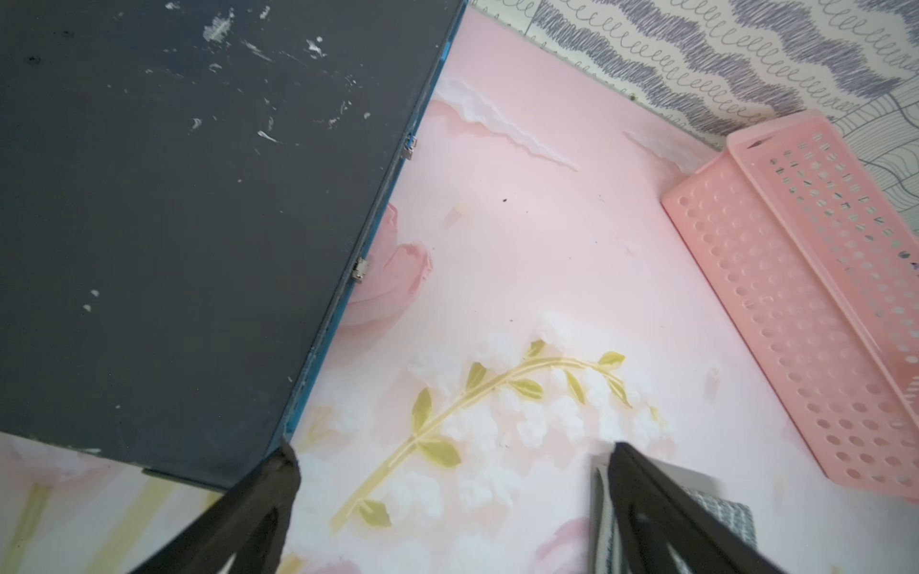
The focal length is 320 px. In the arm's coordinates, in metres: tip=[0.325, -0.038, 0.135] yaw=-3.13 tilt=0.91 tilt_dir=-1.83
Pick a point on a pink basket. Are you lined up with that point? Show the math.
Pink basket: at (799, 240)
Where the gripper would land if it went straight down: (391, 442)
Error right in the image ≈ 0.325 m
Error up in the image ≈ 0.144 m
Image right, in the arm's axes = (cos(yaw), sin(yaw)) = (cos(-3.13), sin(-3.13)) = (-1.000, -0.012)
Image up, in the arm's axes = (-sin(yaw), cos(yaw)) = (0.012, -1.000)
Move = error right × image right + error up × image up = 0.325 × (-1.000, -0.012) + 0.144 × (0.012, -1.000) = (-0.323, -0.148) m
Target = tip + move = (0.325, -0.038) + (-0.323, -0.148) = (0.002, -0.186) m
Distance to move = √((-0.323)² + (-0.148)²) = 0.355 m
Lined up (within 0.02 m)? 0.355 ≥ 0.02, so no
